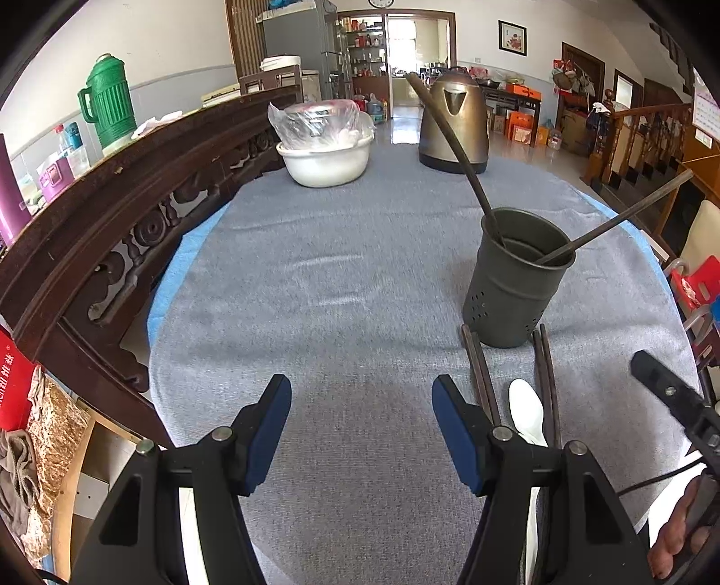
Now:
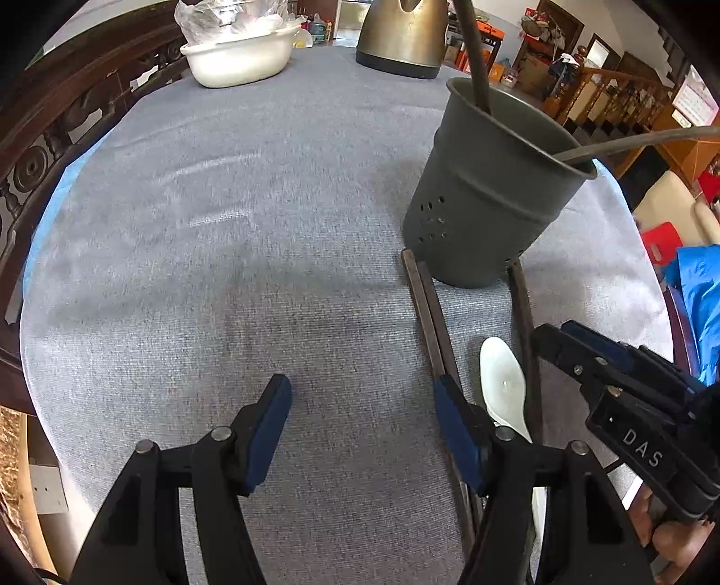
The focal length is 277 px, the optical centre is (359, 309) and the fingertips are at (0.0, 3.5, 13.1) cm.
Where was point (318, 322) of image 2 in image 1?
[411, 368]
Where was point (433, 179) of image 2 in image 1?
[477, 281]
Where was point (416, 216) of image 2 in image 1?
[470, 303]
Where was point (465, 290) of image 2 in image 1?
[502, 349]
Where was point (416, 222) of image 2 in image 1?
[469, 307]
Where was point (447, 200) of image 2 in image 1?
[485, 293]
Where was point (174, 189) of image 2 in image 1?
[301, 276]
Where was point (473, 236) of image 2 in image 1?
[504, 314]
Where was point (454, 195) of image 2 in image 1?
[489, 290]
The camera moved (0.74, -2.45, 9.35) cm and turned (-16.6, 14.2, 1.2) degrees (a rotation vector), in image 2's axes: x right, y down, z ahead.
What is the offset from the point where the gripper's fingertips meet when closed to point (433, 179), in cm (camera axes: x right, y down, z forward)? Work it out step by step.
In image 1: (477, 281)
Lens distortion: too large to triangulate
Estimated depth ≈ 11.9 cm
Right of the camera ≈ 3.6 cm
Down from the camera ≈ -6.2 cm
Offset = (right, down, depth) - fingertips = (3.6, -6.2, 11.9) - (0.0, 3.5, 13.1) = (3.6, -9.7, -1.2) cm
Is that point where the fingertips would close? no
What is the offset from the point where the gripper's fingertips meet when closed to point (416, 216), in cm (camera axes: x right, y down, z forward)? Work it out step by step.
In image 1: (470, 303)
Lens distortion: too large to triangulate
Estimated depth ≈ 14.4 cm
Right of the camera ≈ 3.2 cm
Down from the camera ≈ -5.1 cm
Offset = (right, down, depth) - fingertips = (3.2, -5.1, 14.4) - (0.0, 3.5, 13.1) = (3.2, -8.6, 1.3) cm
Is that point where the fingertips would close? no
